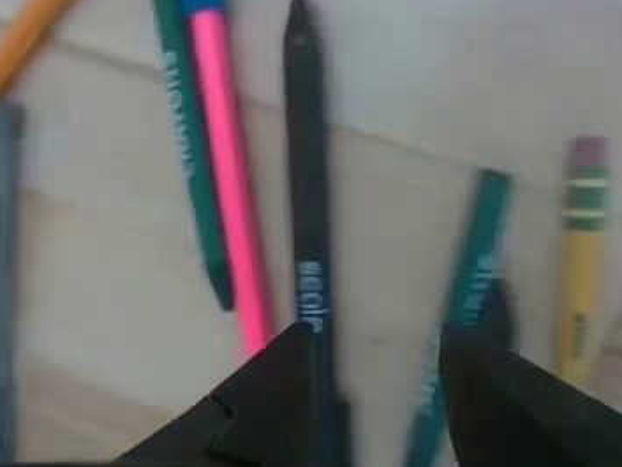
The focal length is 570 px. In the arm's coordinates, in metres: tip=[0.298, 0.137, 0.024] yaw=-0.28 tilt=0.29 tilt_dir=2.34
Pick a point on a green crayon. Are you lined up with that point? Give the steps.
Green crayon: pixel (187, 136)
Spot straight below the gripper: (404, 288)
Error right in the picture ≈ -0.056 m
Error up in the picture ≈ 0.038 m
Picture right, in the arm's axes = (cos(yaw), sin(yaw)) = (cos(-0.28), sin(-0.28)) = (0.961, -0.276)
Picture up, in the arm's axes = (-sin(yaw), cos(yaw)) = (0.276, 0.961)
Move = error right × picture right + error up × picture up = -0.056 × (0.961, -0.276) + 0.038 × (0.276, 0.961) = (-0.043, 0.052) m
Target = tip + move = (0.298, 0.137) + (-0.043, 0.052) = (0.255, 0.189) m
Length of the move = √((-0.043)² + 0.052²) = 0.067 m
Lined up (within 0.02 m)? 0.067 ≥ 0.02, so no
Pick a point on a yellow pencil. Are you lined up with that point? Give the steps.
Yellow pencil: pixel (578, 261)
Spot straight below the gripper: (404, 288)
Error right in the picture ≈ 0.041 m
Error up in the picture ≈ 0.010 m
Picture right, in the arm's axes = (cos(yaw), sin(yaw)) = (cos(-0.28), sin(-0.28)) = (0.961, -0.276)
Picture up, in the arm's axes = (-sin(yaw), cos(yaw)) = (0.276, 0.961)
Move = error right × picture right + error up × picture up = 0.041 × (0.961, -0.276) + 0.010 × (0.276, 0.961) = (0.042, -0.002) m
Target = tip + move = (0.298, 0.137) + (0.042, -0.002) = (0.340, 0.135) m
Length of the move = √(0.042² + (-0.002)²) = 0.042 m
Lined up (within 0.02 m)? 0.042 ≥ 0.02, so no
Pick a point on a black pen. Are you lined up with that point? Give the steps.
Black pen: pixel (309, 261)
Spot straight below the gripper: (404, 288)
Error right in the picture ≈ -0.023 m
Error up in the picture ≈ 0.007 m
Picture right, in the arm's axes = (cos(yaw), sin(yaw)) = (cos(-0.28), sin(-0.28)) = (0.961, -0.276)
Picture up, in the arm's axes = (-sin(yaw), cos(yaw)) = (0.276, 0.961)
Move = error right × picture right + error up × picture up = -0.023 × (0.961, -0.276) + 0.007 × (0.276, 0.961) = (-0.020, 0.013) m
Target = tip + move = (0.298, 0.137) + (-0.020, 0.013) = (0.278, 0.150) m
Length of the move = √((-0.020)² + 0.013²) = 0.024 m
Lined up (within 0.02 m)? 0.024 ≥ 0.02, so no
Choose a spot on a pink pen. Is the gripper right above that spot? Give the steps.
Pink pen: pixel (221, 155)
Spot straight below the gripper: (404, 288)
Error right in the picture ≈ -0.046 m
Error up in the picture ≈ 0.033 m
Picture right, in the arm's axes = (cos(yaw), sin(yaw)) = (cos(-0.28), sin(-0.28)) = (0.961, -0.276)
Picture up, in the arm's axes = (-sin(yaw), cos(yaw)) = (0.276, 0.961)
Move = error right × picture right + error up × picture up = -0.046 × (0.961, -0.276) + 0.033 × (0.276, 0.961) = (-0.035, 0.044) m
Target = tip + move = (0.298, 0.137) + (-0.035, 0.044) = (0.263, 0.181) m
Length of the move = √((-0.035)² + 0.044²) = 0.056 m
Lined up (within 0.02 m)? 0.056 ≥ 0.02, so no
